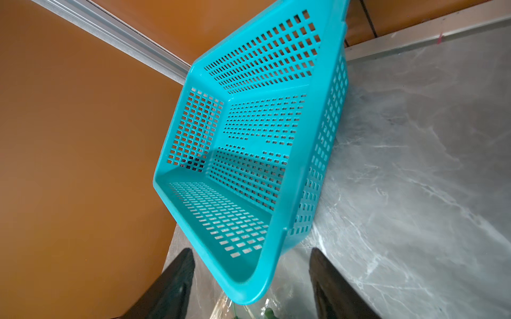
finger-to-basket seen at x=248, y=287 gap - 4.3 centimeters.
